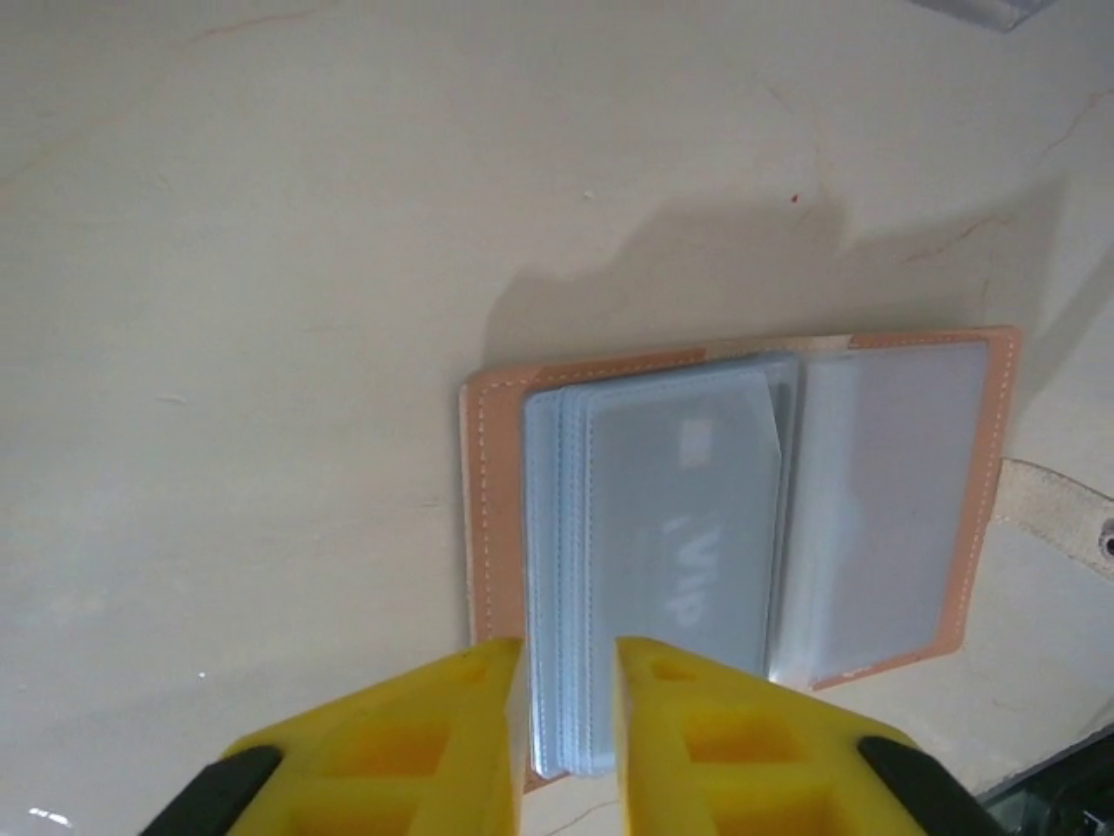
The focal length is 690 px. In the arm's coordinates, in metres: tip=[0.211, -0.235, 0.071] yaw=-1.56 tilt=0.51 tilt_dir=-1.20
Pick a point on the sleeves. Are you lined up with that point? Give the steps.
Sleeves: at (671, 523)
Spot straight below the gripper: (440, 521)
Offset right in the image ≈ 0.048 m
Offset up in the image ≈ -0.006 m
Image right, in the arm's axes = (cos(yaw), sin(yaw)) = (cos(-1.56), sin(-1.56)) = (0.011, -1.000)
Image up, in the arm's axes = (-sin(yaw), cos(yaw)) = (1.000, 0.011)
Move = offset right * image right + offset up * image up = 0.048 * (0.011, -1.000) + (-0.006) * (1.000, 0.011) = (-0.005, -0.048) m
Target = tip + move = (0.211, -0.235) + (-0.005, -0.048) = (0.206, -0.283) m
Length of the move = sqrt((-0.005)^2 + (-0.048)^2) = 0.048 m
Lined up (within 0.02 m)? 0.048 >= 0.02, so no
